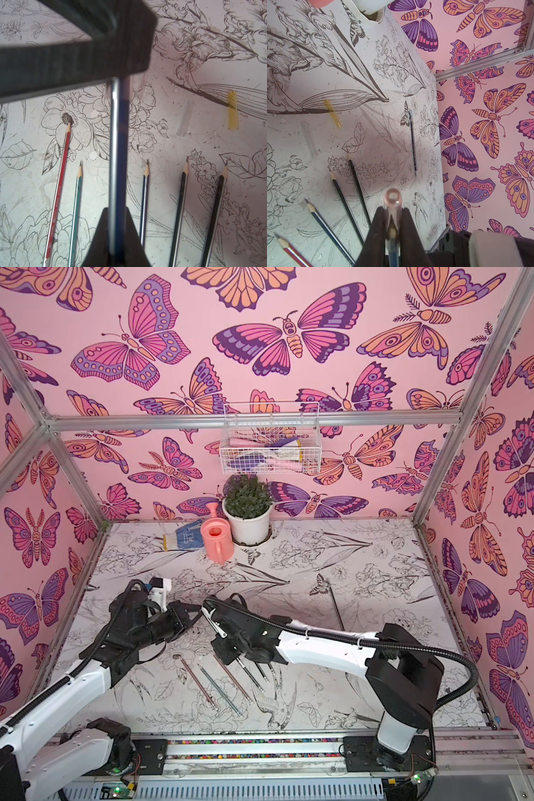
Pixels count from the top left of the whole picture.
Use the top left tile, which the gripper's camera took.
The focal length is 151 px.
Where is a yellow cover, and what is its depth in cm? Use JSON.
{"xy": [232, 111], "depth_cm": 19.3}
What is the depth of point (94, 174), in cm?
20.4
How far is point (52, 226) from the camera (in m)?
0.194
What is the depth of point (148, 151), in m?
0.199
